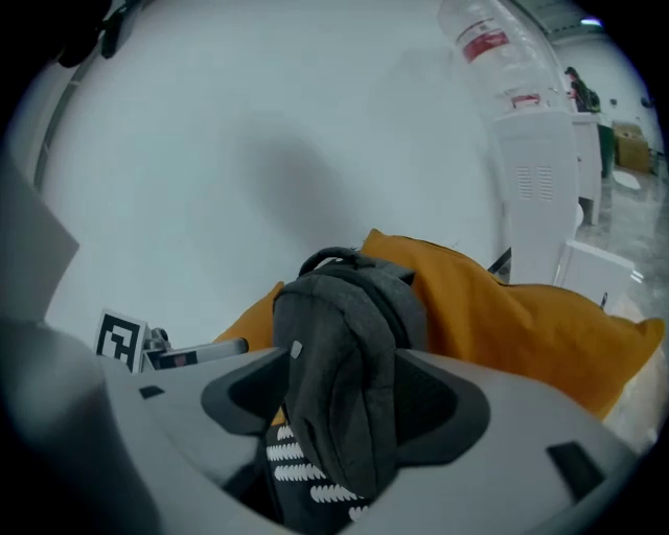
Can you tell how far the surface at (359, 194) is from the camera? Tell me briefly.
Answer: The camera is separated from the surface at (359, 194) by 0.473 m.
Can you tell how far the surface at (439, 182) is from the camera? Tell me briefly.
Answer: The camera is separated from the surface at (439, 182) by 0.484 m.
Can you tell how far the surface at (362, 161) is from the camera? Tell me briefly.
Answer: The camera is separated from the surface at (362, 161) by 0.438 m.
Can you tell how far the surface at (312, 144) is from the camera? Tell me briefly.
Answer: The camera is separated from the surface at (312, 144) by 0.401 m.
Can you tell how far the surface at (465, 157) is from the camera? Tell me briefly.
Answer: The camera is separated from the surface at (465, 157) by 0.454 m.
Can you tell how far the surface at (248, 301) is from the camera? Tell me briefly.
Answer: The camera is separated from the surface at (248, 301) by 0.540 m.
